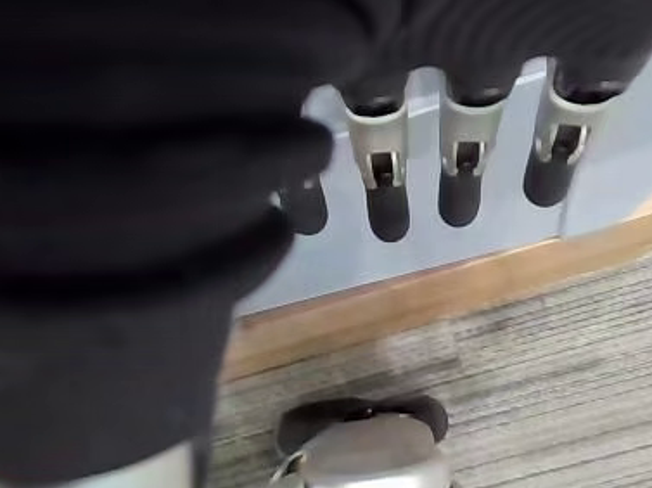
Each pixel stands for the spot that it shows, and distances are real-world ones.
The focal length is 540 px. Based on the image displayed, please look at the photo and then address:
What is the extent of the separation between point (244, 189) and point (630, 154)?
29.0cm

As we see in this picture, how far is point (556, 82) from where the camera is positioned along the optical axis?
0.111 m

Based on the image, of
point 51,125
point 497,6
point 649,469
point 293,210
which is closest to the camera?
point 51,125

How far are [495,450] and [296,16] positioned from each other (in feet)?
1.866

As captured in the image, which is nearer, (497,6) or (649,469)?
(497,6)

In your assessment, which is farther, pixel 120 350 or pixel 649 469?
pixel 649 469

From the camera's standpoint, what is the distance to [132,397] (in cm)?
7.1

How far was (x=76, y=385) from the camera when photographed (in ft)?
0.216

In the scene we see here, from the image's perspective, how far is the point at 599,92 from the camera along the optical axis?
0.113m

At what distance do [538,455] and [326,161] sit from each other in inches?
21.83

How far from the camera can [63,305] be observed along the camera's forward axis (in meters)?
0.060

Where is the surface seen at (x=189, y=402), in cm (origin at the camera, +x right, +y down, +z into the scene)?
(-2.0, 2.3, 8.1)

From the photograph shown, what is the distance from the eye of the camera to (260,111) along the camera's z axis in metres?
0.066

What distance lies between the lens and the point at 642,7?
3.29 inches

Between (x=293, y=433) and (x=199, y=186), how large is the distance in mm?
544

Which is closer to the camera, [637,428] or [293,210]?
[293,210]

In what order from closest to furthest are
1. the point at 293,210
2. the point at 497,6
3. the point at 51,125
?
the point at 51,125
the point at 497,6
the point at 293,210

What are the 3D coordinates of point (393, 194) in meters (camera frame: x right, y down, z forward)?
(0.025, -0.018, 0.203)

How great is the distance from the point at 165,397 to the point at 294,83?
0.044m

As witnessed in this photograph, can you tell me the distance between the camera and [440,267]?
41.9 cm

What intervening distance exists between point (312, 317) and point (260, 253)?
40.7 centimetres

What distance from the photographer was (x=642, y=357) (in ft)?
1.761

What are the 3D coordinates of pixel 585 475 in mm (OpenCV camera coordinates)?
(262, 234, 526)
